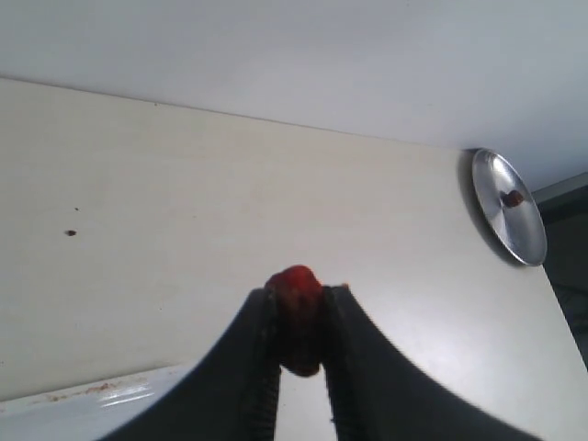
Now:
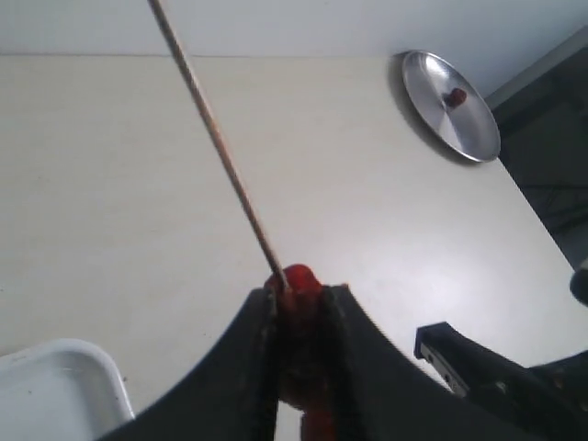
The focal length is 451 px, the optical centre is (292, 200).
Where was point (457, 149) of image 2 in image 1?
[508, 247]
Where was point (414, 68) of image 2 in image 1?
[482, 165]
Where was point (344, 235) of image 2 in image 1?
[407, 311]
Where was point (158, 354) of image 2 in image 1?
hidden
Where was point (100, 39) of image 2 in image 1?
[253, 103]
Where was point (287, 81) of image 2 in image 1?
[379, 159]
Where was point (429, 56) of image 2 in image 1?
[497, 157]
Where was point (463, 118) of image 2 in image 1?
[516, 219]
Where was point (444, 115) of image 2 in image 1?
[500, 212]
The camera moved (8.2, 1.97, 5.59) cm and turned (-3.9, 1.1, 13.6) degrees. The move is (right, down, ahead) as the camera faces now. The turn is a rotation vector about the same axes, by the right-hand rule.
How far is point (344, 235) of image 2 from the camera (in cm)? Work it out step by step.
In image 1: (407, 311)
Lens distortion: small
With the camera's turn undone = (407, 311) rotated by (3.9, -1.1, -13.6) degrees = (415, 250)
Disparity in x = 415 − 344 = 71 px
Pixels from centre = 415 − 292 = 123 px
Depth = (focal length × move right − pixels from centre × move ahead) / disparity = (451 × 8.2 − 123 × 5.59) / 71 = (3698.2 − 687.57) / 71 = 3010.63 / 71 = 42.4 cm
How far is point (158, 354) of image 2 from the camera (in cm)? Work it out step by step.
In image 1: hidden, so can't triangulate
Depth ≈ 28.3 cm
